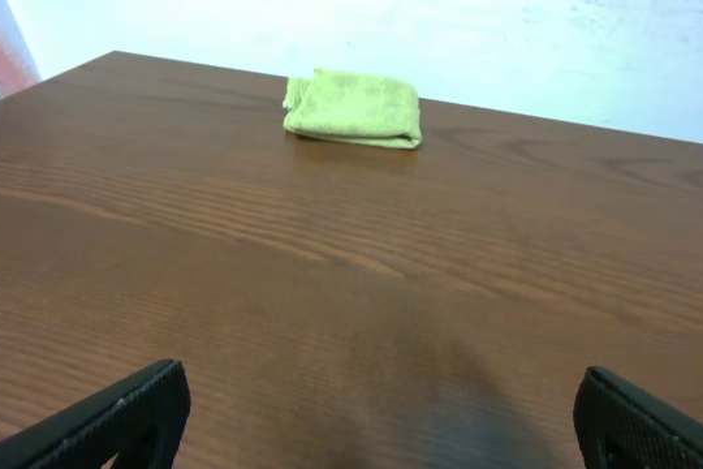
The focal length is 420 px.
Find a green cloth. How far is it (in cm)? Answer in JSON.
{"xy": [352, 108], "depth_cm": 47.6}
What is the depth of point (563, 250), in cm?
36.5
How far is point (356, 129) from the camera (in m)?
0.460
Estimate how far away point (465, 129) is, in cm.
53.0
